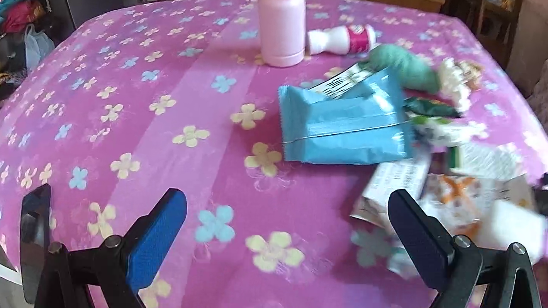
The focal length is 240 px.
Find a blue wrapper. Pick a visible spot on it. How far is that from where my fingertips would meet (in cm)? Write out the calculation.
Where the fingertips would meet: pixel (285, 184), depth ≈ 13.1 cm
Blue wrapper: pixel (344, 124), depth ≈ 20.4 cm
Ahead = object depth - fingertip depth = 20.4 - 13.1 = 7.3 cm
Right of the fingertips ≈ 5.2 cm
Down from the fingertips ≈ -3.3 cm
Straight-line distance = √(ahead² + right² + down²) = √(7.3² + 5.2² + (-3.3)²) = 9.6 cm
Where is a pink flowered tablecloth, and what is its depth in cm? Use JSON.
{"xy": [163, 105], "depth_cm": 29.7}
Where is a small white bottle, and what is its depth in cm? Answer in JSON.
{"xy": [344, 39], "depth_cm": 35.1}
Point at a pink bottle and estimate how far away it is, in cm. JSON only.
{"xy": [281, 20], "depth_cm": 29.9}
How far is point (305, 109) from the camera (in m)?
0.21
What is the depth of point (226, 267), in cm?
16.0
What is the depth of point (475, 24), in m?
0.96
